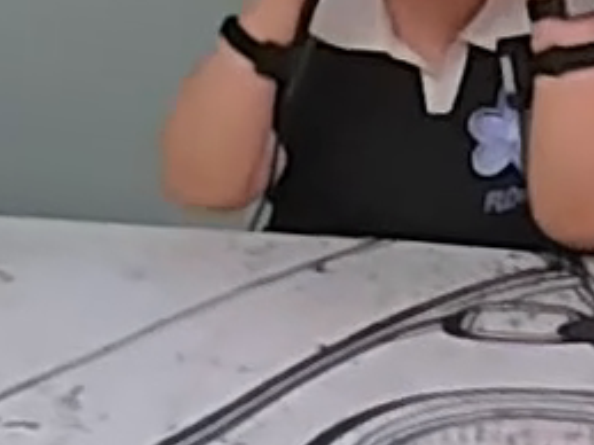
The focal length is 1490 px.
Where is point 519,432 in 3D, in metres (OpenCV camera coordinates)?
(0.166, 0.157, 1.110)

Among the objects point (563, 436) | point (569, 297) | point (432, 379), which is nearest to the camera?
point (563, 436)

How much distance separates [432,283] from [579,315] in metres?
0.144

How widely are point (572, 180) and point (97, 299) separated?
473 millimetres

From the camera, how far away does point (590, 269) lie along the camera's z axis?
57.68 inches

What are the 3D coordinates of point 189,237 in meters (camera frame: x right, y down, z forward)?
(-0.112, 0.016, 1.538)

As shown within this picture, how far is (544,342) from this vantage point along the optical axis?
1.296m

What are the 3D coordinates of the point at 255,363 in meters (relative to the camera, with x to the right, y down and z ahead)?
(-0.034, 0.118, 1.237)

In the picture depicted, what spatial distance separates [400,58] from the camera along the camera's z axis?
5.413 ft

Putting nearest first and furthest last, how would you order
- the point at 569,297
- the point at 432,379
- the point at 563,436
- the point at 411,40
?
the point at 563,436, the point at 432,379, the point at 569,297, the point at 411,40

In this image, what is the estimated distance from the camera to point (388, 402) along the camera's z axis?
1.174 m

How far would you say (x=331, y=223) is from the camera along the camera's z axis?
1710 millimetres

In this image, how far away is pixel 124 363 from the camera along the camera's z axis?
48.67 inches

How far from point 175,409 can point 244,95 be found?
1.522 ft

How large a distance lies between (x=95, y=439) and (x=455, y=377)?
30.4 centimetres

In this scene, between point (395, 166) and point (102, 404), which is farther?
point (395, 166)

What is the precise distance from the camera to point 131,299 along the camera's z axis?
54.17 inches

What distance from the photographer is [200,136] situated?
1.532 metres

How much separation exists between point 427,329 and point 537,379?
0.127 m

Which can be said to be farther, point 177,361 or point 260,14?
point 260,14

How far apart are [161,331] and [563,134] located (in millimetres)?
439

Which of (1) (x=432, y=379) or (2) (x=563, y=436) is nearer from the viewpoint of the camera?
(2) (x=563, y=436)

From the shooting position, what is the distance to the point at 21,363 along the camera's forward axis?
1.228 metres
